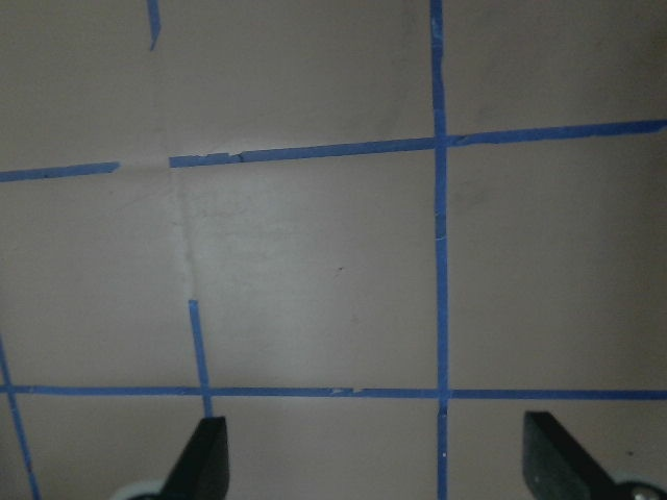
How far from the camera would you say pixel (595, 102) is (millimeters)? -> 389 mm.
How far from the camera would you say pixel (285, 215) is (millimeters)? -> 453 mm.
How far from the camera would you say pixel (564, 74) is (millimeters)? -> 388 mm.
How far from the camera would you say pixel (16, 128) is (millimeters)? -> 474 mm.
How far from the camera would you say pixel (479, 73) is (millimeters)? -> 397 mm.
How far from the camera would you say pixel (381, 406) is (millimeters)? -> 486 mm.
